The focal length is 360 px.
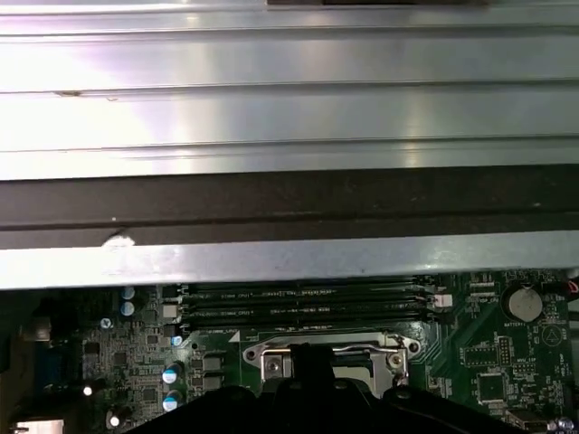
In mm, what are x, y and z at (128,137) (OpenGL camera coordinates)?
(-110, 57, -242)

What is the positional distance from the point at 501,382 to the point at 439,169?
0.205m

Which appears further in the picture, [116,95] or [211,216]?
[116,95]

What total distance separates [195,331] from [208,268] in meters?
0.159

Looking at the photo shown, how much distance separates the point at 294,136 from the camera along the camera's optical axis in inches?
9.66

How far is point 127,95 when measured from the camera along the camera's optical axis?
0.796ft

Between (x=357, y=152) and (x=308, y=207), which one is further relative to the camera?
(x=357, y=152)

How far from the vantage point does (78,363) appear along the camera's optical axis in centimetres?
20.1

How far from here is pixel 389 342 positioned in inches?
8.08

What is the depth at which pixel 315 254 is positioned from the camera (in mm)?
62

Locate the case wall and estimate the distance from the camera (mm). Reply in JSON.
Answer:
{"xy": [289, 199], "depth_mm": 61}

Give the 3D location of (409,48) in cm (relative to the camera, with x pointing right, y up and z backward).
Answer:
(8.3, 12.0, -24.6)

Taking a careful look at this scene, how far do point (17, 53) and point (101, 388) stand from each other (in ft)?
0.734

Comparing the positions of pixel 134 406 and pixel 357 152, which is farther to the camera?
pixel 357 152

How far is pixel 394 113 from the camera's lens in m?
0.246

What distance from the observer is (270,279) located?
6.1 centimetres

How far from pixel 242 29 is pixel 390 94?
111 millimetres

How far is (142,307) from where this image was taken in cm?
20.5
